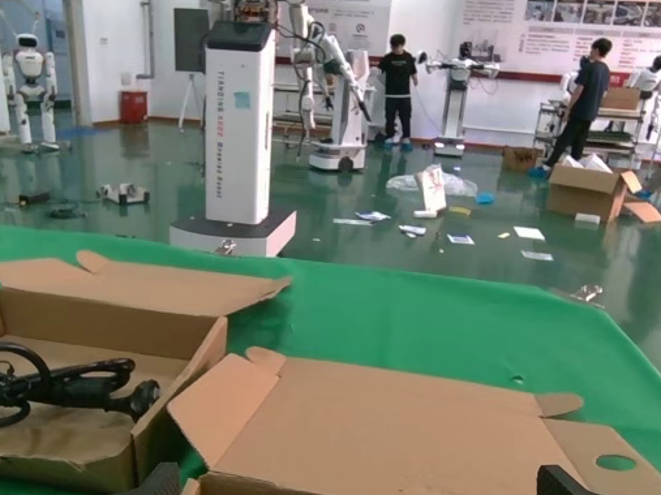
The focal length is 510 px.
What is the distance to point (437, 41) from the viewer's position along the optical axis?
653.0 centimetres

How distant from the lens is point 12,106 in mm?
5266

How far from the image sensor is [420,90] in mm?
6534

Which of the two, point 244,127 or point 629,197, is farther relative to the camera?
point 629,197

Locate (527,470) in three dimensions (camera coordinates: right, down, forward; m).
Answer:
(0.132, 0.150, 0.338)

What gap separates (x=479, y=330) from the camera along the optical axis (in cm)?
61.8

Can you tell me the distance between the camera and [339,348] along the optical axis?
548 millimetres

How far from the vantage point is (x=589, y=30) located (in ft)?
20.26

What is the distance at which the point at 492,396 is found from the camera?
462 millimetres

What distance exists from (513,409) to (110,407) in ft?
1.10

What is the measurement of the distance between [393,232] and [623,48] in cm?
448.2

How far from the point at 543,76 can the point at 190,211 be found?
486.2 centimetres

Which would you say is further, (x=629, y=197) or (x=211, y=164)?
(x=629, y=197)

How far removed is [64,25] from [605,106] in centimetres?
614.5

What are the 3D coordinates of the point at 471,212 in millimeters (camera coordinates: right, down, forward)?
(1192, -291, 4367)

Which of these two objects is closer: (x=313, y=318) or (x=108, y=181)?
(x=313, y=318)

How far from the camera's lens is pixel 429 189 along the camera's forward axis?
4294 millimetres
